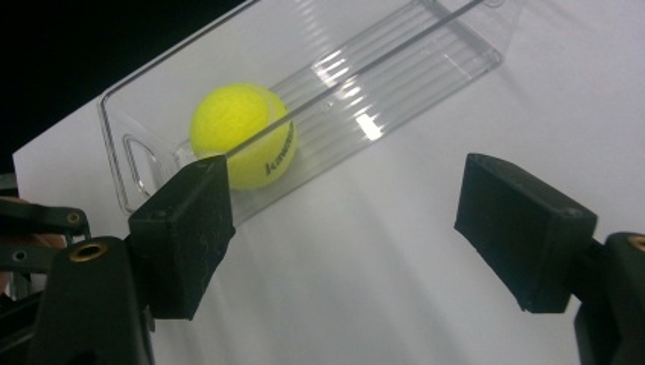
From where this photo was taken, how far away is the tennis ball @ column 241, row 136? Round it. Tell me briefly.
7in from the camera.
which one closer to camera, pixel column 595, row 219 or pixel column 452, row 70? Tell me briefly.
I'd say pixel column 595, row 219.
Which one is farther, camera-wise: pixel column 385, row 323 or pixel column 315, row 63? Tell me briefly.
My answer is pixel column 315, row 63.
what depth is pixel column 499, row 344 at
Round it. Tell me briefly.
Depth: 7in.
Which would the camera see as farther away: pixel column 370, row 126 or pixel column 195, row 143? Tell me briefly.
Looks like pixel column 370, row 126.
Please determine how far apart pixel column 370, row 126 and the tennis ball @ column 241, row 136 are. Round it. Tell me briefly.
That's roughly 4in.
